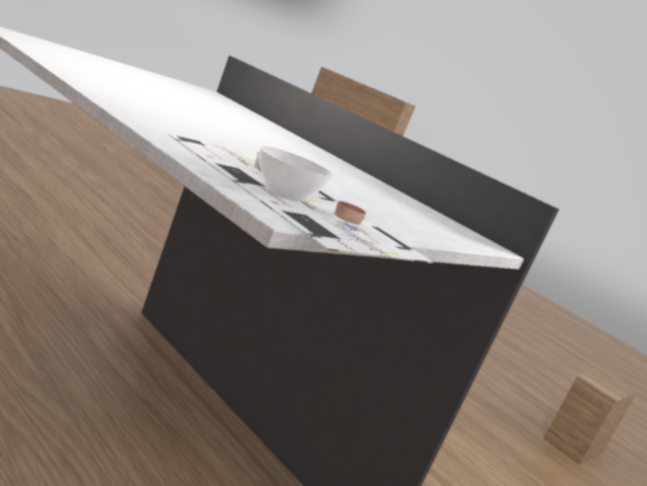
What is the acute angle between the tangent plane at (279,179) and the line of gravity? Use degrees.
32
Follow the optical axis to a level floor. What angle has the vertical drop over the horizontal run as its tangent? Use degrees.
14
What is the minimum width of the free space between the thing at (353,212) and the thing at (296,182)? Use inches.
1.4
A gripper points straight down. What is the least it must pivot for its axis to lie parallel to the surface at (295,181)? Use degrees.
27
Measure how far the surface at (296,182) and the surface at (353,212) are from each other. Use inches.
4.4
